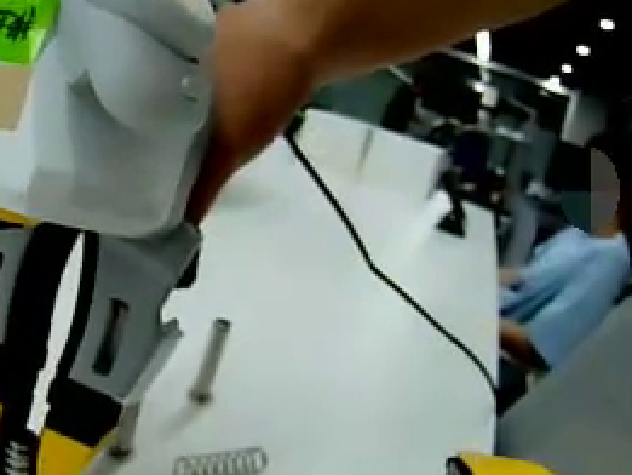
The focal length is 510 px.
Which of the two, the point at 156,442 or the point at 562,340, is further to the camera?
the point at 562,340

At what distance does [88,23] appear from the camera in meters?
0.087

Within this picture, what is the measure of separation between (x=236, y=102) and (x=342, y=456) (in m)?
0.247

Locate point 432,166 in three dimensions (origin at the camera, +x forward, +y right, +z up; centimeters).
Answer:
(168.6, 39.7, 23.1)

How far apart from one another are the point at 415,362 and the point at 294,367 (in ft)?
0.463

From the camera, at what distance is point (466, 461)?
10.9 centimetres

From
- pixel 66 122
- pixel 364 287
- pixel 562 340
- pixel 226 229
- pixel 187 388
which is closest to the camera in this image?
pixel 66 122

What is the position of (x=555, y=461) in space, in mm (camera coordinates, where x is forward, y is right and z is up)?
(331, 192, -160)

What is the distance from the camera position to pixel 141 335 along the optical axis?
0.157 m

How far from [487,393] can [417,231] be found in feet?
2.008

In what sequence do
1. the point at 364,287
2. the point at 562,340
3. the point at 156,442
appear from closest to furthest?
the point at 156,442 < the point at 364,287 < the point at 562,340

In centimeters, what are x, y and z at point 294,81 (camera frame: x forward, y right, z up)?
(18.0, -0.6, 5.6)

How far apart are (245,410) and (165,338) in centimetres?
19.2

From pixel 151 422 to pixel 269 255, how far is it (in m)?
0.375

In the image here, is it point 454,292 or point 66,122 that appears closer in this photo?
point 66,122

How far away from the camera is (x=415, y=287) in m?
0.705

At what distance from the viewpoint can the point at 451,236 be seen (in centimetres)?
113.5

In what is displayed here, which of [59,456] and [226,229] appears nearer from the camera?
[59,456]

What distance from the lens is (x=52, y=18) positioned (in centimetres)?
9.3

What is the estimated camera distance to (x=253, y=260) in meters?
0.615

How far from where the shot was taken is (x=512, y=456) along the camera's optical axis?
379 mm

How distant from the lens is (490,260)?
103.8 cm

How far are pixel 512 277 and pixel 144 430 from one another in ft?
3.840
